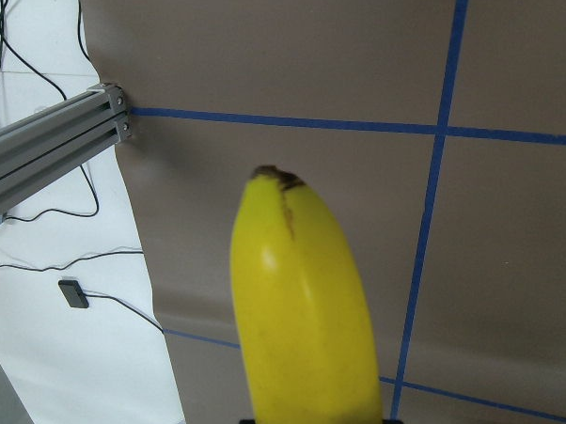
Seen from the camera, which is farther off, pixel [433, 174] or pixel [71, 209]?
pixel [71, 209]
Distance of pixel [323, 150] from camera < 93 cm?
yes
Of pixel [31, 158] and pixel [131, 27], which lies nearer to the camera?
pixel [31, 158]
